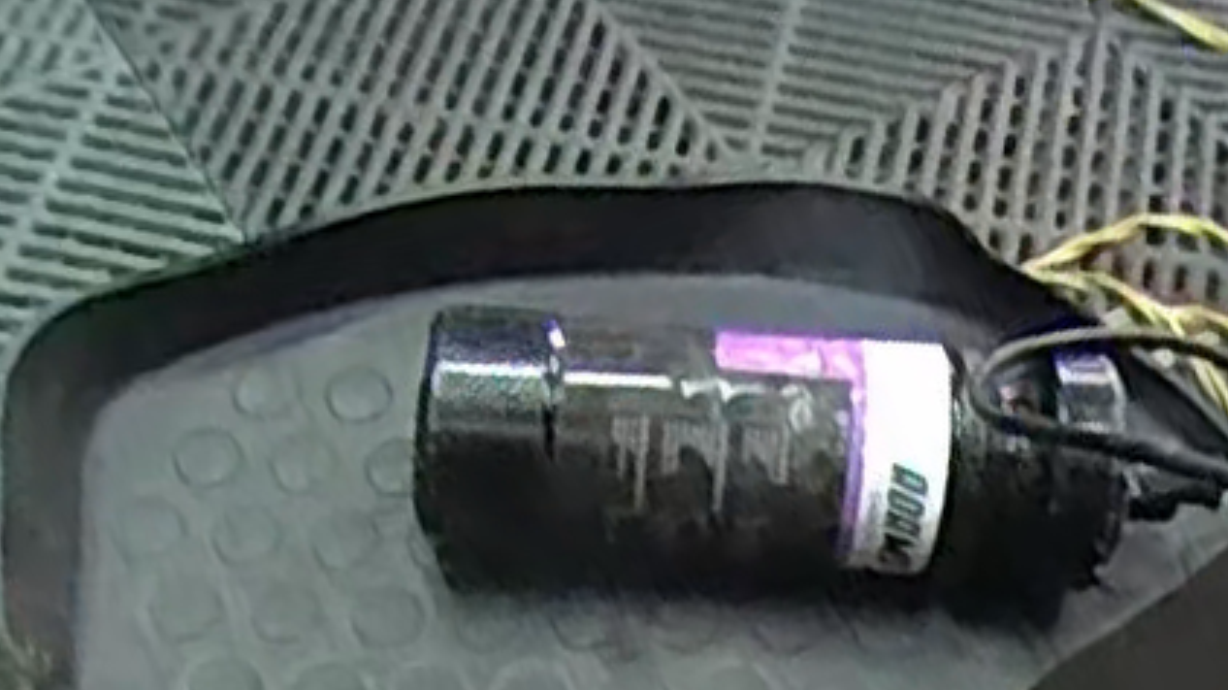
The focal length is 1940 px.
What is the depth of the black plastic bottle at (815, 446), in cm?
67.1
